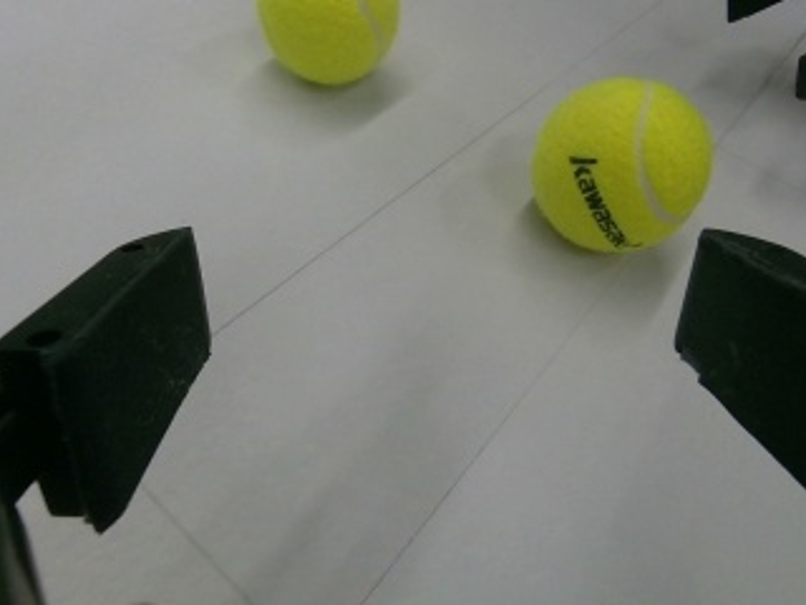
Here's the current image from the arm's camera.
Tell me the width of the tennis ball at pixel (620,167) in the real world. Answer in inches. Approximately 2.4 inches.
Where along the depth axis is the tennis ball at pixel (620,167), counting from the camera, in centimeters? 18.7 centimeters, roughly.
